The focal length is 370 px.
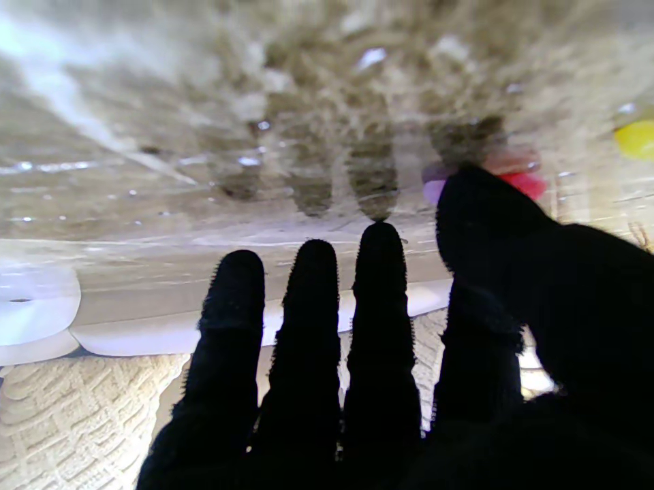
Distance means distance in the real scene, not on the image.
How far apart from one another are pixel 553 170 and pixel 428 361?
348 millimetres

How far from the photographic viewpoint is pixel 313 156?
77 mm

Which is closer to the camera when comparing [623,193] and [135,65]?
[135,65]

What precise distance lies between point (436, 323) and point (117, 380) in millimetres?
381

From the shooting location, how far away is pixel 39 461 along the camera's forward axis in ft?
1.400

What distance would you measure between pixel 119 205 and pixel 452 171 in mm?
90

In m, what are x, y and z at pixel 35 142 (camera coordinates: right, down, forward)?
(-0.048, -0.017, 0.066)

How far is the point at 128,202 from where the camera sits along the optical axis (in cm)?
10.4

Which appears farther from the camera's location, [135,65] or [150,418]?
[150,418]

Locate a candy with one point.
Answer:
(523,184)

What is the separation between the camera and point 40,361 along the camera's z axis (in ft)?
1.603

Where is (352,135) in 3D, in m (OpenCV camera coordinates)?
(0.005, -0.020, 0.068)

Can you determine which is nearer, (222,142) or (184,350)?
(222,142)

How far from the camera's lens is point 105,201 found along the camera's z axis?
103 millimetres

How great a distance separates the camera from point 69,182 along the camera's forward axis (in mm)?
86

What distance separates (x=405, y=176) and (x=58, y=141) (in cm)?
7.1

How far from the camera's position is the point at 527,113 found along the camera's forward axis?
0.062 metres

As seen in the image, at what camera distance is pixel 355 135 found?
0.068 m
